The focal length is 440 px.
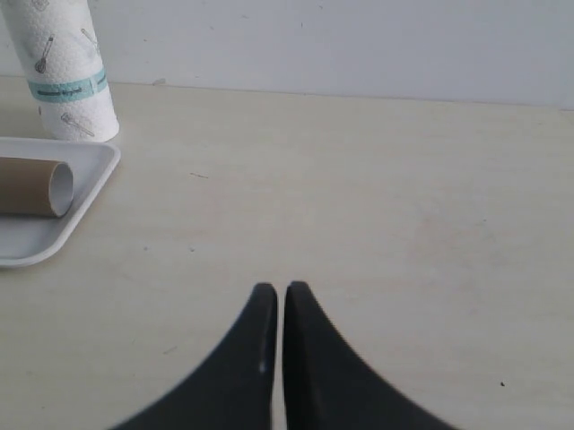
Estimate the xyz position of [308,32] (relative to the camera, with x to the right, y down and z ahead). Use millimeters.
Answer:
(33, -232, 631)

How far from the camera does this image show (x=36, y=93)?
19.13 inches

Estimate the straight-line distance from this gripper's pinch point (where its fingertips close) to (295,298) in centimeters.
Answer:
1.6

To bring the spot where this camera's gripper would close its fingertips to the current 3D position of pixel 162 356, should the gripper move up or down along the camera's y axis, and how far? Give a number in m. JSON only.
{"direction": "down", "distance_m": 0.077}

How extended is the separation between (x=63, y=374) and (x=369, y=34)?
1.791 ft

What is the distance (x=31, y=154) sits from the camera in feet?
1.65

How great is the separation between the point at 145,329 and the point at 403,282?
0.668 feet

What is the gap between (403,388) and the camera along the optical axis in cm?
28.8

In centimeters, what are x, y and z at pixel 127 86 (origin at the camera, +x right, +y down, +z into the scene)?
(-24.6, -17.1, 69.3)

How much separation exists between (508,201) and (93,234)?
1.357 feet

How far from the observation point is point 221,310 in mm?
334

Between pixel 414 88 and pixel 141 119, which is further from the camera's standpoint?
pixel 414 88

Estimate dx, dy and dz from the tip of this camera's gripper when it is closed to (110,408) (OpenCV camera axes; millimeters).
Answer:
(-105, 97, 150)

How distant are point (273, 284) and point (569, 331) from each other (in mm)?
223

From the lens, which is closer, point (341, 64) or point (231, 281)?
point (231, 281)

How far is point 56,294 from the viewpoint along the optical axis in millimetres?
343

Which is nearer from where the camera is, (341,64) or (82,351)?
(82,351)

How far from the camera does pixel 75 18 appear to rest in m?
0.45

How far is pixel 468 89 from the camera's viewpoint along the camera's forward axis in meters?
0.66

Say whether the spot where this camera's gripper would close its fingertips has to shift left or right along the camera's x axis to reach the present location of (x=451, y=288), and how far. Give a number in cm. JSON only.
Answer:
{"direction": "right", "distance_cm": 13.5}

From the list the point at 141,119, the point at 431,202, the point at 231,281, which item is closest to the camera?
the point at 231,281

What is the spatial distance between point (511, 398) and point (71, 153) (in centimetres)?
48.1

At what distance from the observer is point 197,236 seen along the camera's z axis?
0.40 m

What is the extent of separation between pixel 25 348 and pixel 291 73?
19.81 inches

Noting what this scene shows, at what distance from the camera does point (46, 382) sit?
0.925 ft

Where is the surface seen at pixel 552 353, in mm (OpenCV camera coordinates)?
(187, 111, 313)

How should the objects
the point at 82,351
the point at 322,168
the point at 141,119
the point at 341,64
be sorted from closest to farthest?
1. the point at 82,351
2. the point at 322,168
3. the point at 141,119
4. the point at 341,64
